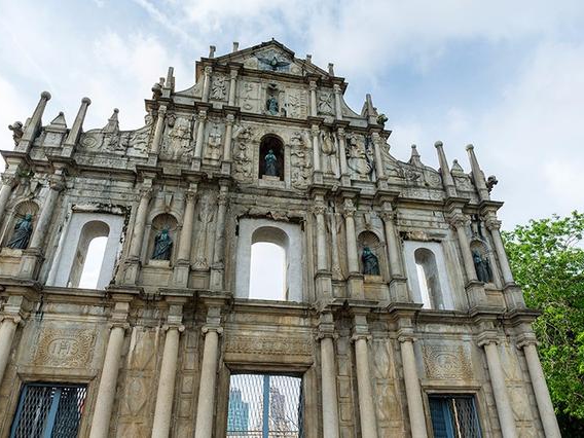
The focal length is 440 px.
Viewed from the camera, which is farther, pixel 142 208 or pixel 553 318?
pixel 553 318

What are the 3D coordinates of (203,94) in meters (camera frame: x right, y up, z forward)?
(-2.86, 4.02, 14.05)

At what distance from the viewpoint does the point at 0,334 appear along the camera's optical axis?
8.80 m

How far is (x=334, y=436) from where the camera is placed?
8893 mm

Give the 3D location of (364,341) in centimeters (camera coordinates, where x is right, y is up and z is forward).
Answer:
(165, -280, 998)

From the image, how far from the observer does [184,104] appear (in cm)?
1367

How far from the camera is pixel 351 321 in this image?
10.4m

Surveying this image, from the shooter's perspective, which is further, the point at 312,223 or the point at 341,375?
the point at 312,223

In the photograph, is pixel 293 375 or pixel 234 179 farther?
pixel 234 179

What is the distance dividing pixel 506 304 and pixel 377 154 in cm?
566

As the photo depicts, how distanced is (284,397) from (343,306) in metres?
2.43

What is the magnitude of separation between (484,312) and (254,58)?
11266mm

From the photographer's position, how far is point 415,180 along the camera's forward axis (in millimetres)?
13782

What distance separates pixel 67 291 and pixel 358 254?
7.09 m

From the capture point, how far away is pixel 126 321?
9476mm

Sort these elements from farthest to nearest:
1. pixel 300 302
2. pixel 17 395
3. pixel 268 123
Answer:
1. pixel 268 123
2. pixel 300 302
3. pixel 17 395

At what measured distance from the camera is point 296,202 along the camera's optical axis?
12430 mm

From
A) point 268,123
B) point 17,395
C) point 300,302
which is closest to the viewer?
point 17,395

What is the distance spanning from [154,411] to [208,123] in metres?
8.30

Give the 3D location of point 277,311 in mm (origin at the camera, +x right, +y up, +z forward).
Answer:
(-351, -2170, 10312)

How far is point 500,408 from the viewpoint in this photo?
9949 mm

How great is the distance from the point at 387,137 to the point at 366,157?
1.36m

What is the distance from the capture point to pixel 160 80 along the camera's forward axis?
1444 centimetres
